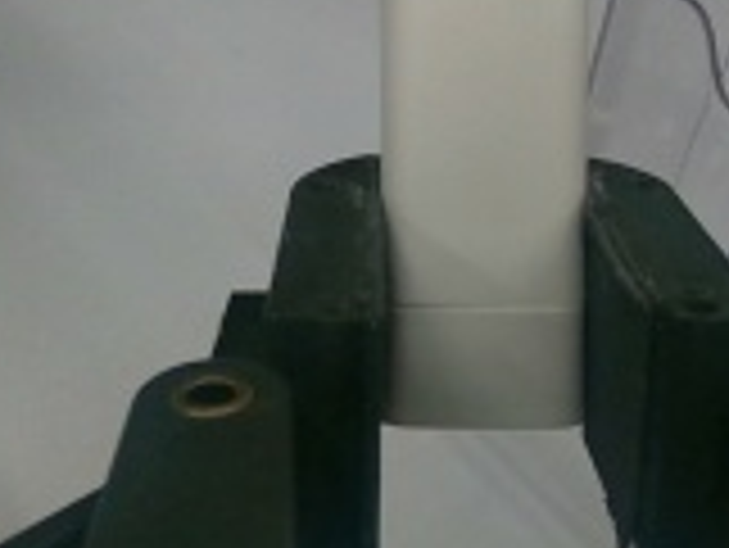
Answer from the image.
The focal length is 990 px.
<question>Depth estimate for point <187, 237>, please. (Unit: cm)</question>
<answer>25.8 cm</answer>
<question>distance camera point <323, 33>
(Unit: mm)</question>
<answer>321 mm</answer>
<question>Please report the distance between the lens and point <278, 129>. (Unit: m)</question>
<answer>0.287 m</answer>
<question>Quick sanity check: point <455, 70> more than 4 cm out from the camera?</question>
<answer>yes</answer>
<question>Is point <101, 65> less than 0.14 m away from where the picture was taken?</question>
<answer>no</answer>
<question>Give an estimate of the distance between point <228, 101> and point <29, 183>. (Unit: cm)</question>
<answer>6.3 cm</answer>
